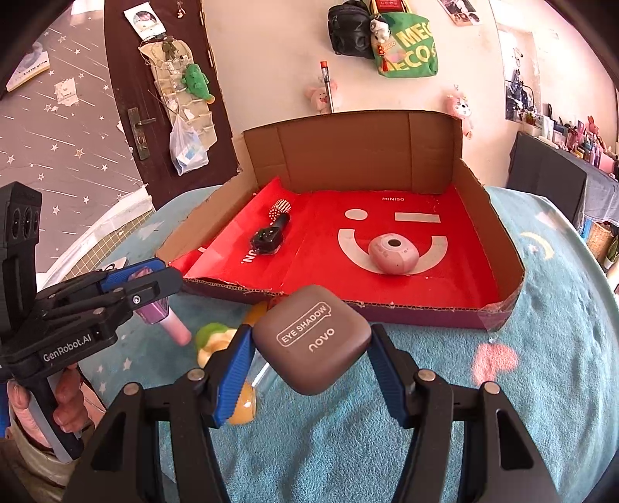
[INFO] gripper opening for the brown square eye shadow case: 0.047 meters
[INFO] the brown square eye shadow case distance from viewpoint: 0.101 meters
